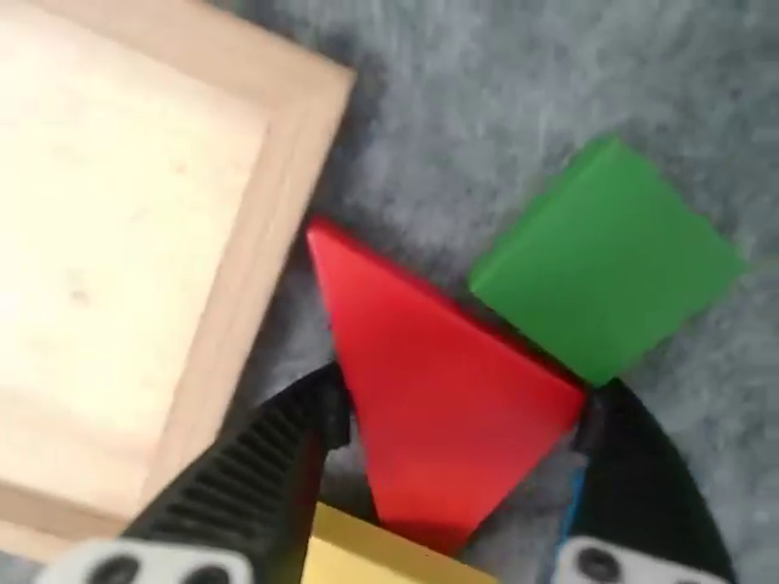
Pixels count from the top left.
Input: From this photo, how wide is the green square, in metres?
Output: 0.035
Input: Say how far the green square at column 607, row 273 is from the red triangle at column 438, row 391. Measure in metres.
Output: 0.039
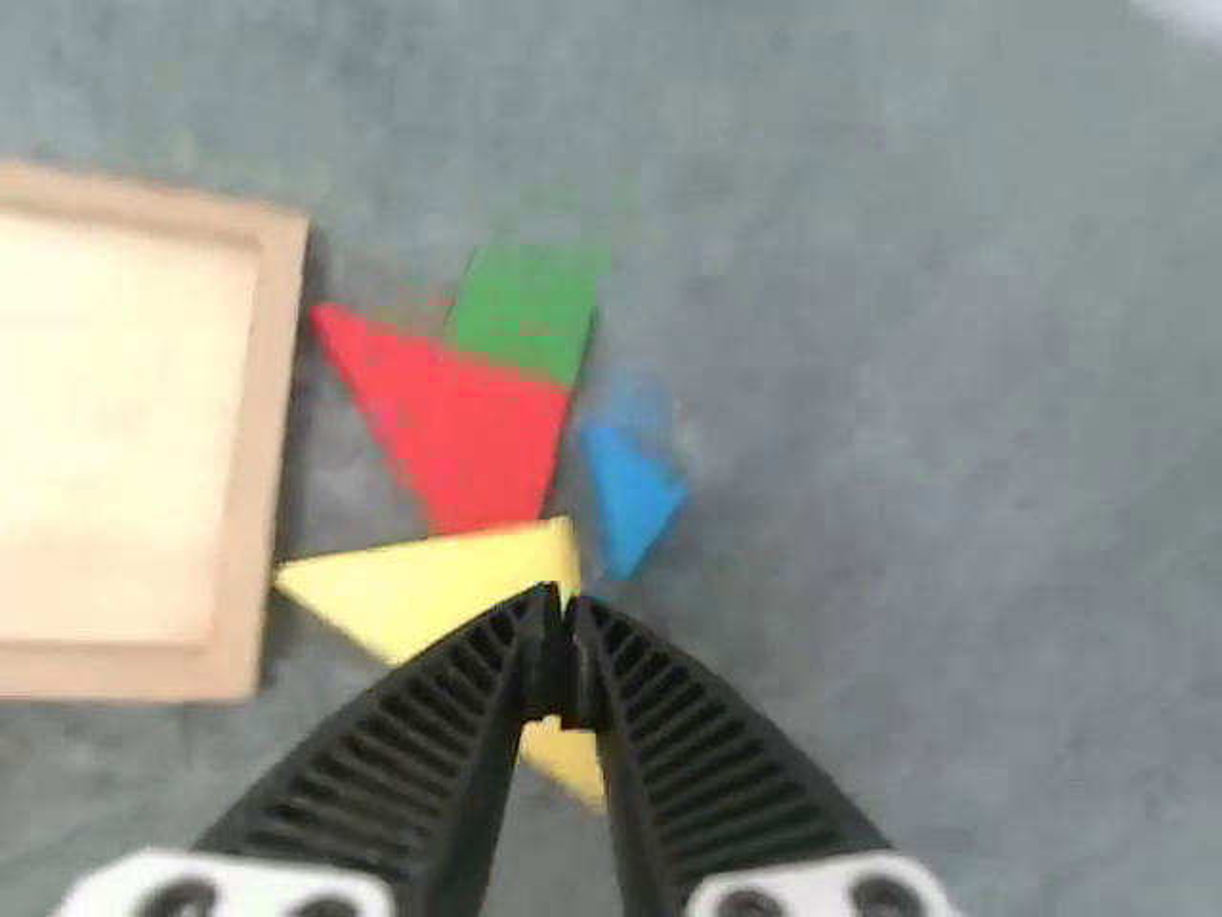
Input: Say how far the green square at column 526, row 308 is from the yellow triangle at column 430, row 583. Measure in metres.
Output: 0.083
